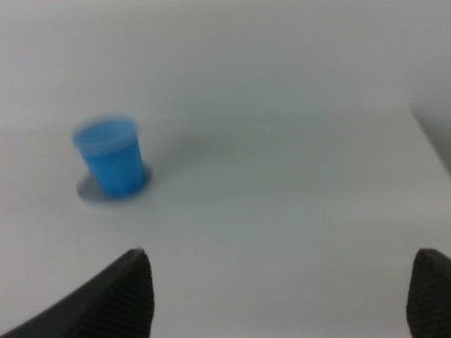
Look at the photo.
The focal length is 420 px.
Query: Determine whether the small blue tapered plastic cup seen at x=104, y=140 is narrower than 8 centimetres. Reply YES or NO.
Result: YES
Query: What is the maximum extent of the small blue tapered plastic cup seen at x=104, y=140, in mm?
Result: 95 millimetres
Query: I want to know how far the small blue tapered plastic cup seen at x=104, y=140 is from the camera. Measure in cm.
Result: 49.3 centimetres
